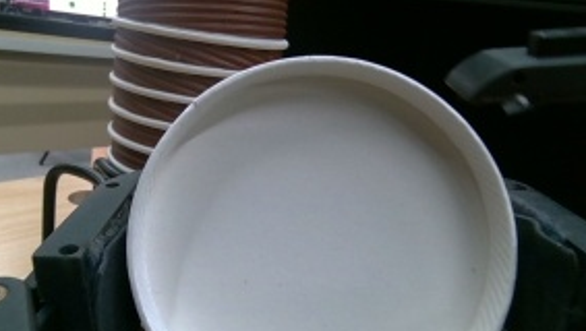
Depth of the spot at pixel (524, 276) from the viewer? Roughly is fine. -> Somewhere near 9 cm.
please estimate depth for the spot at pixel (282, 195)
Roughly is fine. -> Maybe 9 cm.
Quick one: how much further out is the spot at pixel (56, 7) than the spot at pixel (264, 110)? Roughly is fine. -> My estimate is 173 cm.
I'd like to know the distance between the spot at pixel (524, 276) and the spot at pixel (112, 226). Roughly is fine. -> About 8 cm.
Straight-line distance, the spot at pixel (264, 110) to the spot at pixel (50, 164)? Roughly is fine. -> That's roughly 264 cm.
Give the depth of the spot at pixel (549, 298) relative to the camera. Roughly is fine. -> That's 8 cm.
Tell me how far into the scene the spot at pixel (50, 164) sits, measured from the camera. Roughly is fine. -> 237 cm, roughly.
